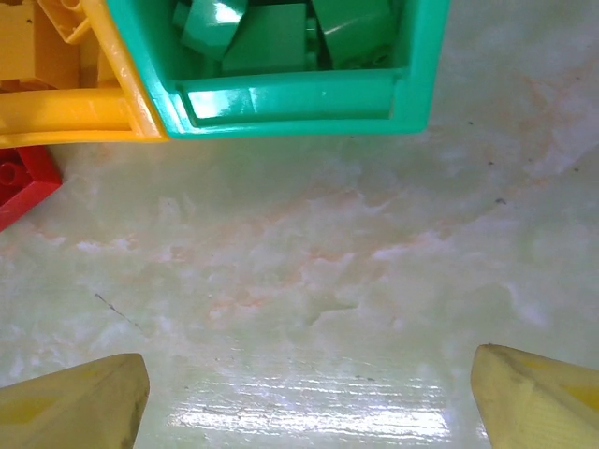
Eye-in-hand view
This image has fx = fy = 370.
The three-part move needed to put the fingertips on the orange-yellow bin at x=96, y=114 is 0.101 m left, 0.047 m up and 0.112 m forward.
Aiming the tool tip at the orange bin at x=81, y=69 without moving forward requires 0.135 m left and 0.066 m up.
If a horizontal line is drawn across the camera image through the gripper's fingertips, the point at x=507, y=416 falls below it.
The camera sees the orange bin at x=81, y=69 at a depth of 0.217 m.
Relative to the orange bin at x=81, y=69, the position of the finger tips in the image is lower.
